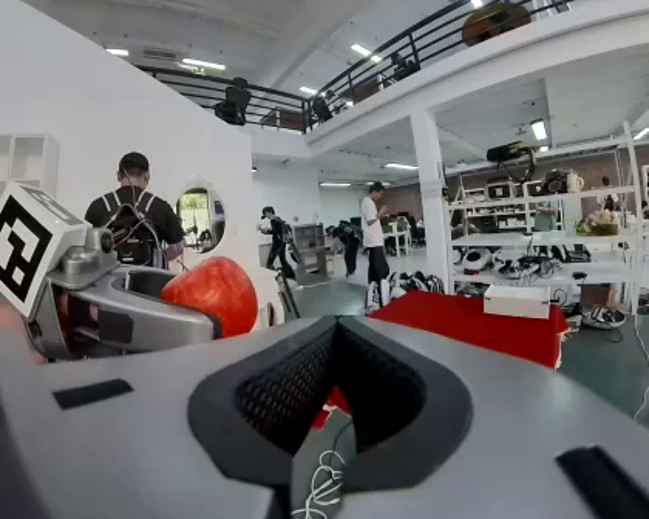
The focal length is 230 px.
For my depth test, please say which of pixel (x=377, y=78) and the apple at pixel (x=212, y=292) is the farther object. Answer: pixel (x=377, y=78)
How far back from the lens is pixel (x=306, y=237)? No need to be exact. Answer: about 5.4 m
Tell which is farther away: pixel (x=306, y=311) or pixel (x=302, y=186). Answer: pixel (x=302, y=186)
Would you say pixel (x=450, y=266) lies more than 4.3 m from where the camera is? Return a boolean. Answer: false
what is the distance from camera to pixel (x=260, y=45) minus the distance to pixel (x=254, y=128)
No need to be exact. Answer: about 0.9 m
The apple at pixel (x=212, y=292) is how far from pixel (x=260, y=45)? No need to be exact. Answer: about 7.0 m
What is the true 3D distance from pixel (x=302, y=186) to pixel (x=306, y=237)? No need to be exact. Answer: about 1.2 m
How far from pixel (x=306, y=311) is pixel (x=254, y=128)? No need to be exact. Answer: about 3.0 m
